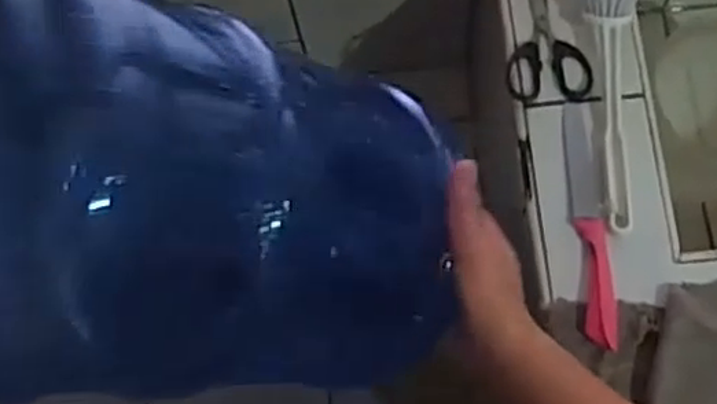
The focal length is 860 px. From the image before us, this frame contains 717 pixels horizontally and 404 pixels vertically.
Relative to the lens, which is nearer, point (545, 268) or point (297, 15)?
point (545, 268)

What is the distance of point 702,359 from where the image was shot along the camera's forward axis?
62.8 centimetres

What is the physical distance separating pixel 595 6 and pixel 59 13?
432 mm

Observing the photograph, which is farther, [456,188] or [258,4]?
[258,4]

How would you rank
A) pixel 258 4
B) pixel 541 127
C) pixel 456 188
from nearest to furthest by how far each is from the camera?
pixel 456 188 → pixel 541 127 → pixel 258 4

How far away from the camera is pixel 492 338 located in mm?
573

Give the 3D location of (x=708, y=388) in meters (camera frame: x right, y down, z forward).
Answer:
(0.255, 0.136, 0.620)

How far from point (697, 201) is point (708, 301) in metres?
0.253

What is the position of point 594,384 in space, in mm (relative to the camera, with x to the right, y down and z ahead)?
(148, 114, 537)

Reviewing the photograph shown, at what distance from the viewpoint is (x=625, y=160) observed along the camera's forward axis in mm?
672

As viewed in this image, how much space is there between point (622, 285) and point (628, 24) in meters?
0.214

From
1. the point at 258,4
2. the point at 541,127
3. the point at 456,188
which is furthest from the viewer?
the point at 258,4

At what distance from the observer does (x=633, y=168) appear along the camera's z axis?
26.43 inches

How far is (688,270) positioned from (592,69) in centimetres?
17.9

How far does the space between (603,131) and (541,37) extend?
9.8 cm

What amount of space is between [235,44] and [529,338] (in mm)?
267

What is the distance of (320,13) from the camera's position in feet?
3.141

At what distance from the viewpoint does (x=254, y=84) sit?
495 mm

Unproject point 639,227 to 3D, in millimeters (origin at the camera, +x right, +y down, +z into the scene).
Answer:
(218, 20, 661)

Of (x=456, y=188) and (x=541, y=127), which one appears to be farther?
(x=541, y=127)

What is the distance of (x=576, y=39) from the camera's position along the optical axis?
713 mm

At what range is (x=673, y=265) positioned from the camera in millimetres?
656

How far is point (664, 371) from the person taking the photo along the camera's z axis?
2.052 feet
